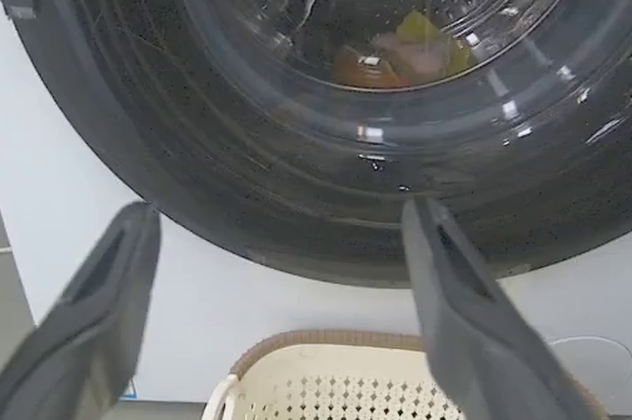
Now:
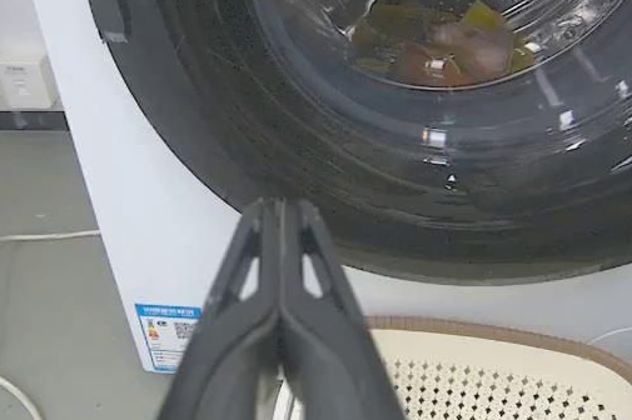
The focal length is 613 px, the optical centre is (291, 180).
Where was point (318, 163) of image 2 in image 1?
[247, 159]
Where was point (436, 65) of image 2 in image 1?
[371, 61]
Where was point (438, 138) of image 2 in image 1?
[375, 133]
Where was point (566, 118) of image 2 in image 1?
[509, 108]
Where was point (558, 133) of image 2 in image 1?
[496, 131]
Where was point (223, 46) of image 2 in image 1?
[143, 28]
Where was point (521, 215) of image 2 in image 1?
[459, 215]
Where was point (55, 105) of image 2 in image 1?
out of view
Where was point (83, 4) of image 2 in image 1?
out of view
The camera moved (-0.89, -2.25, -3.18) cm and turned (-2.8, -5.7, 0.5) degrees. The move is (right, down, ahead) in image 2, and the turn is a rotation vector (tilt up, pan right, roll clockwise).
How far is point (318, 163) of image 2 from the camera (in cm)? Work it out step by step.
Same point in image 1: (247, 159)
Lens distortion: small
With the camera's turn undone = (247, 159) rotated by (2.8, 5.7, -0.5) degrees = (308, 129)
Parallax in y = 129 - 163 = -34 px
Pixels from centre = 129 - 180 = -51 px
Depth = (focal length * move down - pixels from centre * move ahead) / parallax = (613 * (-2.25) - (-51) * (-3.18)) / (-34) = (-1379.25 - 162.18) / (-34) = -1541.43 / (-34) = 45.3 cm
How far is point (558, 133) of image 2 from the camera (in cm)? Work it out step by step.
Same point in image 1: (496, 131)
Lens distortion: small
With the camera's turn undone = (496, 131) rotated by (2.8, 5.7, -0.5) degrees = (567, 96)
Parallax in y = 96 - 133 = -37 px
Pixels from centre = 96 - 180 = -84 px
Depth = (focal length * move down - pixels from centre * move ahead) / parallax = (613 * (-2.25) - (-84) * (-3.18)) / (-37) = (-1379.25 - 267.12) / (-37) = -1646.37 / (-37) = 44.5 cm
